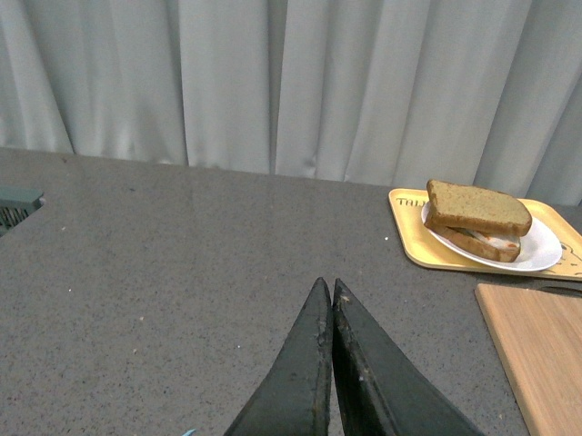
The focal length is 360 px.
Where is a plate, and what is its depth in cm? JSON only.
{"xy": [540, 253], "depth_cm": 54.3}
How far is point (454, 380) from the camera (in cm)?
36.8
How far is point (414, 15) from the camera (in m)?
0.562
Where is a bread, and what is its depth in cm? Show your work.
Pixel: (474, 208)
Endpoints: (430, 203), (528, 213)
Apparent size = √((528 − 430)² + (213 − 203)²) = 99 px
Physical size ≈ 14.6 cm
Distance = focal length × physical size / apparent size = 360 × 14.6 / 99 = 53.1 cm
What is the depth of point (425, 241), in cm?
57.8
